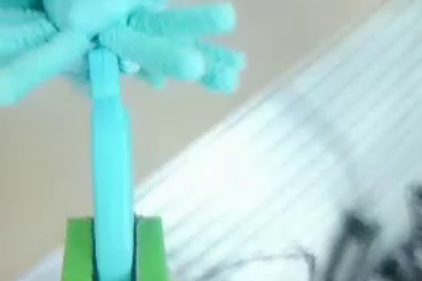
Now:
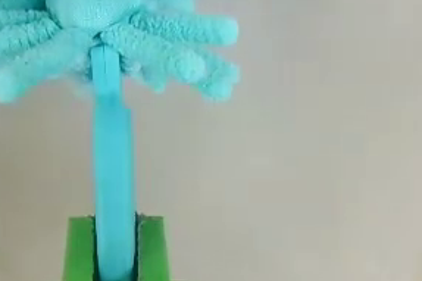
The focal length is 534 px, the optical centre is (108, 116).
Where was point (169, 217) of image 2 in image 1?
out of view
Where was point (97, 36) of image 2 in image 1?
moved
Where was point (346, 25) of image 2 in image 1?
out of view
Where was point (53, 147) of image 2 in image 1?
out of view
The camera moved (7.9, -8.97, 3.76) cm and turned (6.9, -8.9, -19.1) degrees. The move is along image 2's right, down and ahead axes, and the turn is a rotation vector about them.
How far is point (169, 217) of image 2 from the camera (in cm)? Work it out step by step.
In image 1: out of view, so can't triangulate
Estimated depth ~ 28.0 cm
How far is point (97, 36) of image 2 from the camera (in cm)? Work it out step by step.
In image 1: it moved, so can't triangulate
Estimated depth ~ 12.8 cm
